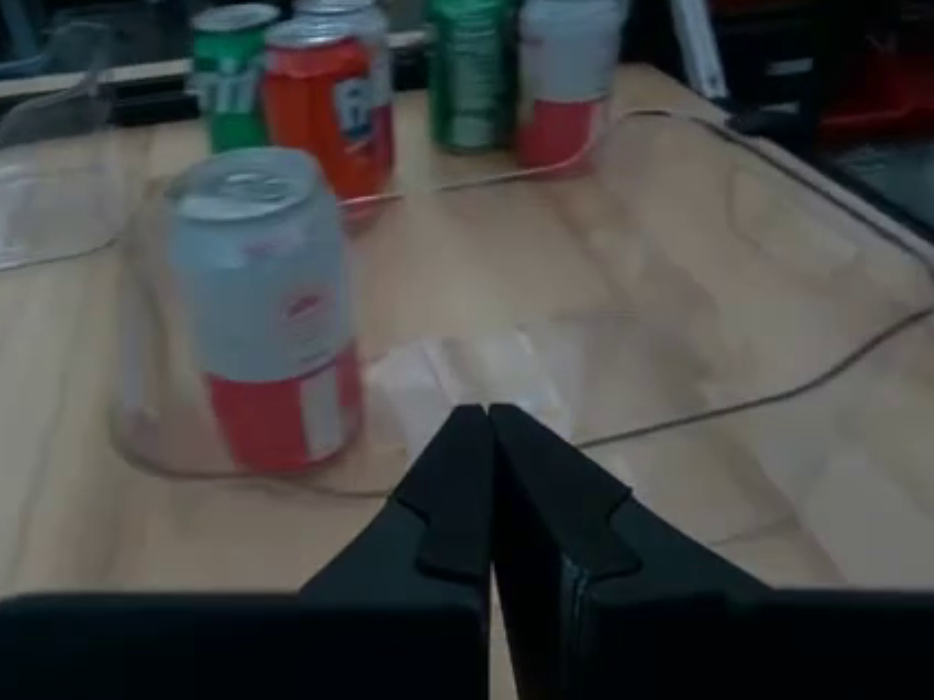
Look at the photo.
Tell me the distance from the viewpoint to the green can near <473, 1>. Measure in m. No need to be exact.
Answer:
Depth: 0.49 m.
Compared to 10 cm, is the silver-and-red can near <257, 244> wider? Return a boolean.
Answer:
false
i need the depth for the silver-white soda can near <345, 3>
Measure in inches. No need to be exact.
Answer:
Close to 18 in.
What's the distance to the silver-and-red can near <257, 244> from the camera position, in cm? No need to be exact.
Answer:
Somewhere near 24 cm.
